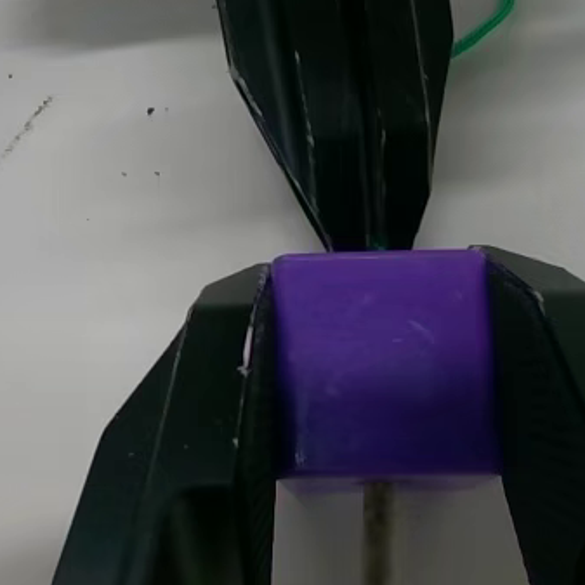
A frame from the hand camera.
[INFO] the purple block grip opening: 2.6 cm
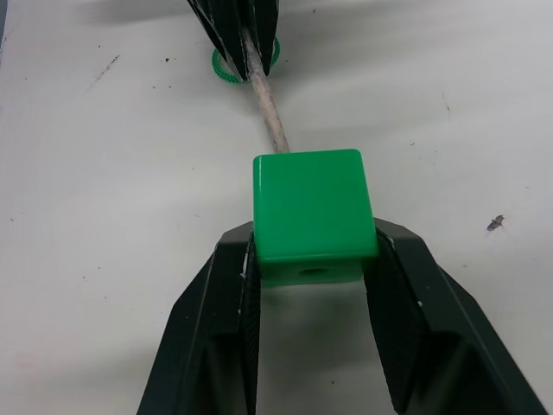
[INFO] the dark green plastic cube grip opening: 2.8 cm
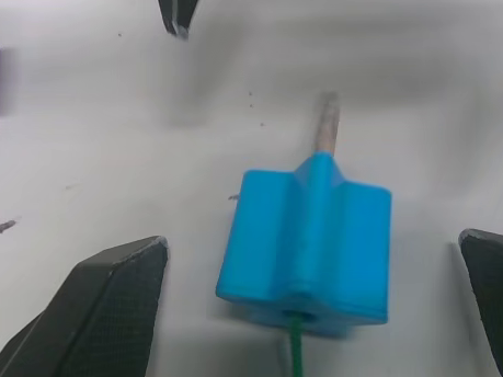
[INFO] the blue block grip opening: 3.2 cm
